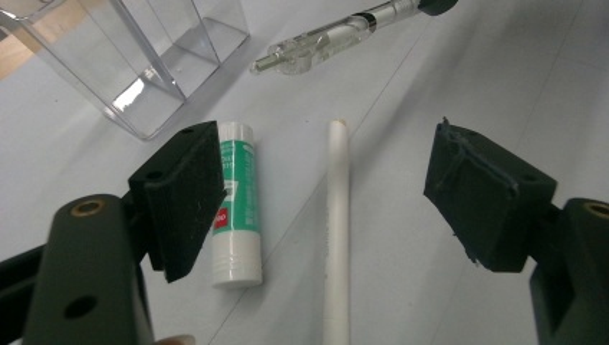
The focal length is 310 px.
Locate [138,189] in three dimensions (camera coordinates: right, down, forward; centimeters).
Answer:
(-4.0, 0.4, 7.5)

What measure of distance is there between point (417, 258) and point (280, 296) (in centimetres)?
7.6

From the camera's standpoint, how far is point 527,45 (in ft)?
0.75

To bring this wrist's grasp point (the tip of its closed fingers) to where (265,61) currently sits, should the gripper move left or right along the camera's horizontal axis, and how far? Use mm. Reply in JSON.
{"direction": "left", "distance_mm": 20}

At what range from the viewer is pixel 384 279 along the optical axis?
0.539 feet

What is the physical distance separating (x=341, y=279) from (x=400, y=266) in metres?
0.03

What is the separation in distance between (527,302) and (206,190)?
0.16 meters

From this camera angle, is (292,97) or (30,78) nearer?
(292,97)

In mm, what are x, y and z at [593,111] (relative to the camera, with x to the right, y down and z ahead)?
(184, -39, 197)

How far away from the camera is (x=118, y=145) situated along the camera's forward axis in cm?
22.7

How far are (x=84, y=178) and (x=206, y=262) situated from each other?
4.49 inches

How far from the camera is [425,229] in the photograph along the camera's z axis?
0.572ft

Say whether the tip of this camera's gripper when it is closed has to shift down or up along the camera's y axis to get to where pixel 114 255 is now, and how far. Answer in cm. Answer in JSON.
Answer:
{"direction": "down", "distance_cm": 2.1}

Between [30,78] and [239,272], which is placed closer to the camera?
[239,272]

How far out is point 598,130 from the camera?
7.52 inches

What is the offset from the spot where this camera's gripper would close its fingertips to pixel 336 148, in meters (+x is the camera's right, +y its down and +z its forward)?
(0.015, -0.010, 0.085)

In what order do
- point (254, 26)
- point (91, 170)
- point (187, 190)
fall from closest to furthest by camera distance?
point (187, 190)
point (91, 170)
point (254, 26)

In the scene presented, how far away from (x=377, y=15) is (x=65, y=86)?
10.44 inches

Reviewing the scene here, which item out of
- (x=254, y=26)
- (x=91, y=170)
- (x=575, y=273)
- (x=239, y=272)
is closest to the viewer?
(x=575, y=273)

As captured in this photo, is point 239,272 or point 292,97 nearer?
point 239,272

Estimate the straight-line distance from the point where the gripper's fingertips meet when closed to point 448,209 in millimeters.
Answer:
45

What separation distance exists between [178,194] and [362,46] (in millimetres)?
213

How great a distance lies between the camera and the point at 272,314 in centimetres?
16.3

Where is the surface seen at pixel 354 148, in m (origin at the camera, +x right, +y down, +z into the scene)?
(0.032, -0.016, 0.204)

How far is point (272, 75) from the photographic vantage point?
0.794 feet

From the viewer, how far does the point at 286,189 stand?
7.71 inches

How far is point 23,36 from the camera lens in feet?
0.53
